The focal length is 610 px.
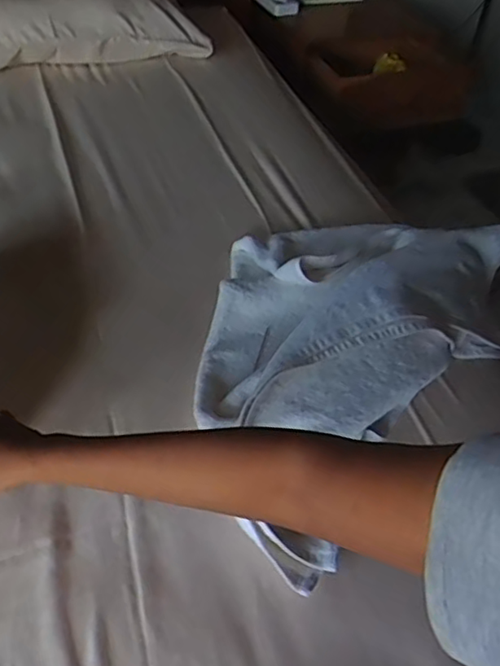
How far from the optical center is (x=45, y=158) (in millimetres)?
1044

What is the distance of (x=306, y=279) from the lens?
790 millimetres

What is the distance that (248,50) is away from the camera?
1.452m

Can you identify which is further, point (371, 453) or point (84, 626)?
point (84, 626)

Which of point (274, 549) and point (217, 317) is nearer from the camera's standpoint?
point (274, 549)

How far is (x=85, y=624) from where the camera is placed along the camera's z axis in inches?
21.44

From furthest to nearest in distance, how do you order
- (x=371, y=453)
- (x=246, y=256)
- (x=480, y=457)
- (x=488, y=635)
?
(x=246, y=256), (x=371, y=453), (x=480, y=457), (x=488, y=635)

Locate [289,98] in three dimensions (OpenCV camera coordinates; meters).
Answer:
(0.086, -0.508, 1.316)

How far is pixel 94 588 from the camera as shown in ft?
1.853

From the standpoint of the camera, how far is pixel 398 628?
55.5cm

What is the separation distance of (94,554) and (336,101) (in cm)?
126.0

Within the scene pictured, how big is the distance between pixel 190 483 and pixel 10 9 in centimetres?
112.0

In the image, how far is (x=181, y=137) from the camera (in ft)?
3.672

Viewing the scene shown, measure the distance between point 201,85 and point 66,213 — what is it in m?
0.491

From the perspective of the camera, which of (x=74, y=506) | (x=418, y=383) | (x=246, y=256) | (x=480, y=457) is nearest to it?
(x=480, y=457)

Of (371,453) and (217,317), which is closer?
(371,453)

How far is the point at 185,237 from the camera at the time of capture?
93.9 cm

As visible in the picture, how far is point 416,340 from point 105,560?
404 mm

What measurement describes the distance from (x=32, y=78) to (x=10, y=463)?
3.335 feet

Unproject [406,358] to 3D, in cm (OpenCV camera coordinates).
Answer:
(17.8, 2.9, 69.5)

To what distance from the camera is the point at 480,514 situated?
272 mm

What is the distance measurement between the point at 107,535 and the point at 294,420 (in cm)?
21.5

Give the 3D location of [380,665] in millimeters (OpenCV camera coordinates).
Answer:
(114, 291, 541)
